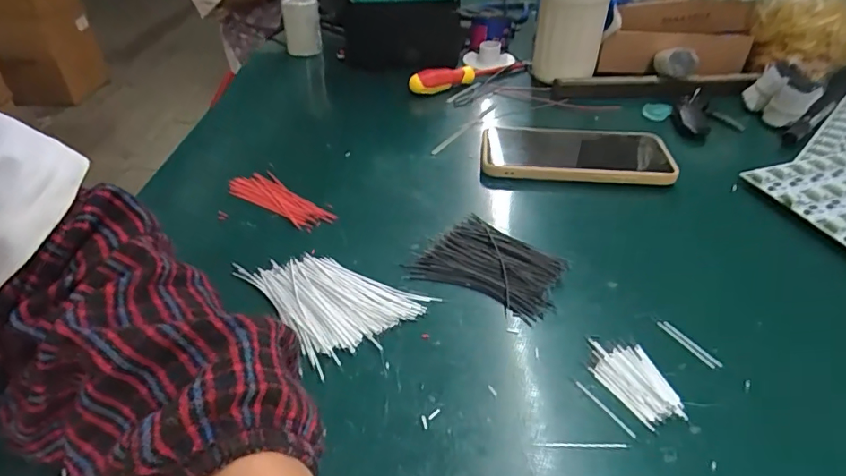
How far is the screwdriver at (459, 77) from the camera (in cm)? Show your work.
Edges: (410, 76), (522, 67)
Physical span across the view ≈ 13.5 cm
Apparent span = sqrt((522 - 410)^2 + (76 - 67)^2) = 112 px
Focal length ≈ 510 px
Depth = focal length * physical span / apparent span = 510 * 13.5 / 112 = 61.5 cm
